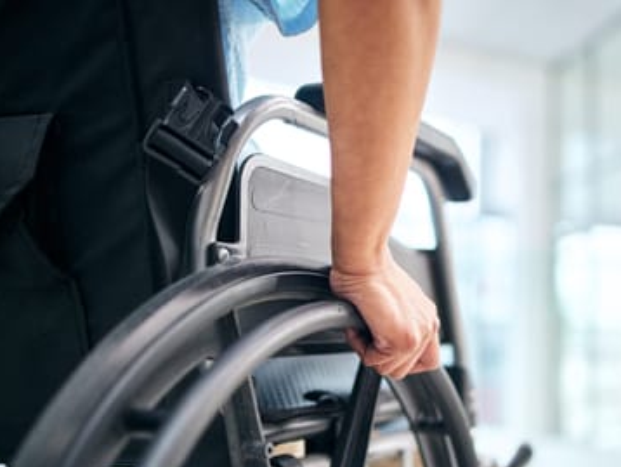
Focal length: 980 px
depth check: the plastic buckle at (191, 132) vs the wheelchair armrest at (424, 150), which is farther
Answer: wheelchair armrest
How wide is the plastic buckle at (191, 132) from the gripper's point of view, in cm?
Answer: 4.7
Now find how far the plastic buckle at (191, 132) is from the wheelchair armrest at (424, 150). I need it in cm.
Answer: 40.1
